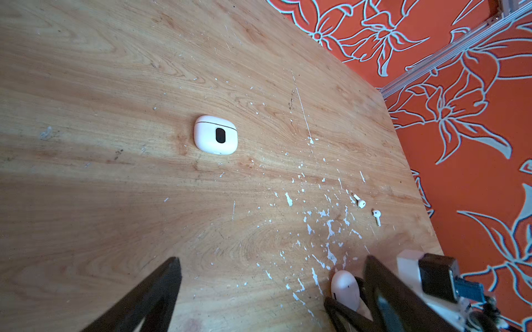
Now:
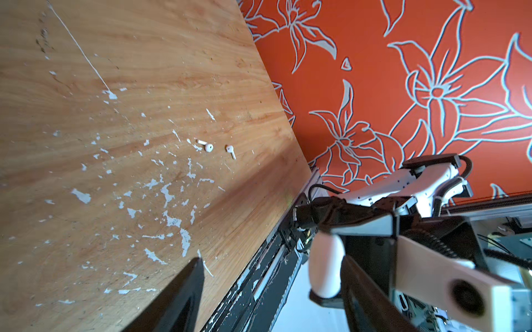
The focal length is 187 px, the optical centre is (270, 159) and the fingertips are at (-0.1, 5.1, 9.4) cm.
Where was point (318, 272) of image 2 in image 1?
out of view
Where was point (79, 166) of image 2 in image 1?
[291, 179]
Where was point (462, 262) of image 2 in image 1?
out of view
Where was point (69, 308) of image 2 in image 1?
[268, 281]
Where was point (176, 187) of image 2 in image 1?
[335, 226]
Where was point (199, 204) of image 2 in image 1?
[349, 252]
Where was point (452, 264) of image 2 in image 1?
out of view
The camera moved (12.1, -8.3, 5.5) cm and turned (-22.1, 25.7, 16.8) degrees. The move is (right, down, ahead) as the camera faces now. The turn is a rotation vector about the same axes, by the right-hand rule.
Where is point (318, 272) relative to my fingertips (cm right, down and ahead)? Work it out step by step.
Same point in image 1: out of view, so can't triangulate
Depth ≈ 14.8 cm
Right of the camera ≈ 3.8 cm
Down from the camera ≈ 8.4 cm
From the fingertips = (right, down, depth) − fingertips = (3.8, 8.4, 14.8) − (-0.1, 5.1, 9.4) = (3.9, 3.3, 5.4) cm
Would the fingertips close on that exact spot? no
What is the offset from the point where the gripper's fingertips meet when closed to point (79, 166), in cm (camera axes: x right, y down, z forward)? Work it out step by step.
Same point in image 1: (291, 179)
Lens distortion: small
Corrected for the turn = (291, 179) rotated by (22.1, -25.7, -16.8) degrees = (198, 110)
Disparity in x = 198 − 79 = 119 px
Pixels from centre = 198 − 270 = -72 px
Depth = (focal length × move right − pixels from centre × move ahead) / disparity = (187 × 12.1 − (-72) × 5.5) / 119 = (2262.7 − (-396)) / 119 = 2658.7 / 119 = 22.3 cm
Right of the camera = (x − centre x) × depth / focal length = (79 − 270) × 22.3 / 187 = -22.8 cm
Down from the camera = (y − centre y) × depth / focal length = (166 − 159) × 22.3 / 187 = 0.8 cm
From the fingertips = (right, down, depth) − fingertips = (-22.8, 0.8, 22.3) − (-0.1, 5.1, 9.4) = (-22.7, -4.3, 12.9) cm
Would the fingertips close on that exact spot? no
